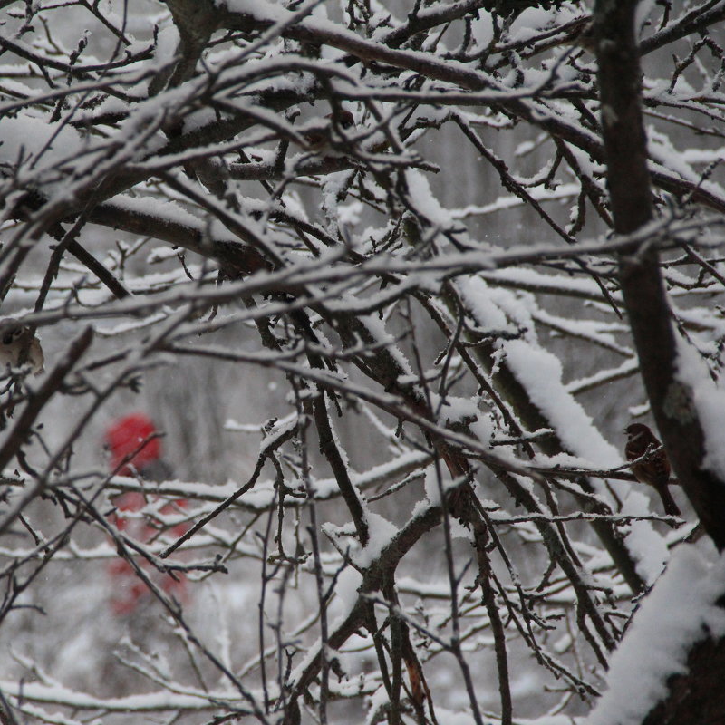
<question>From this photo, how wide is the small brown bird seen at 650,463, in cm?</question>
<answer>That'd be about 5 cm.</answer>
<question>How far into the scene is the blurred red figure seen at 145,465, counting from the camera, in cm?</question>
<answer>It's 474 cm away.</answer>
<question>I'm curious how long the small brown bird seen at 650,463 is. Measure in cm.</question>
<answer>Looks like 13 cm.</answer>
